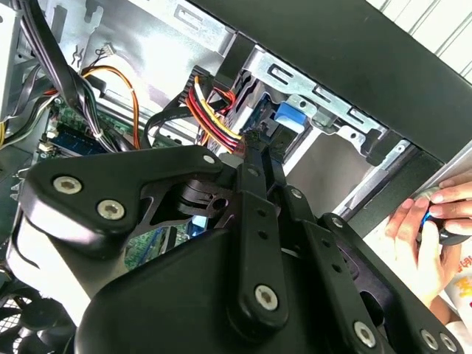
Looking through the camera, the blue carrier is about 15 centimeters away.
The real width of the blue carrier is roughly 1 centimeter.
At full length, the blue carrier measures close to 2 centimeters.
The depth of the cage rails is 14 centimeters.
